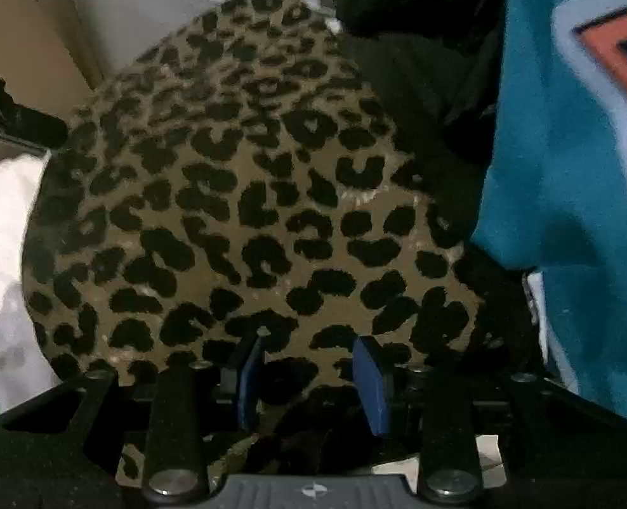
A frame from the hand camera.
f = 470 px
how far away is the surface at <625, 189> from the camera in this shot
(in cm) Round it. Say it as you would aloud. nine centimetres
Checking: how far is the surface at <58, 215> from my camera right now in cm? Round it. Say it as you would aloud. twenty-one centimetres
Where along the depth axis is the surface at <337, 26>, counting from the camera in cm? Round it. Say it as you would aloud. thirty-five centimetres
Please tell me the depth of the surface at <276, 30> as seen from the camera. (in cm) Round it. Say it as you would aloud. thirty centimetres
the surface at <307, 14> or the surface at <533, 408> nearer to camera the surface at <533, 408>
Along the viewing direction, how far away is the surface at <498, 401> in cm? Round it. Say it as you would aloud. eight centimetres
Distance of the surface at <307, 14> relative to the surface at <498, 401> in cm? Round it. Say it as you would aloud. thirty-one centimetres
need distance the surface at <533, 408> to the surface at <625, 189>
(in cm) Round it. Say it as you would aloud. six centimetres
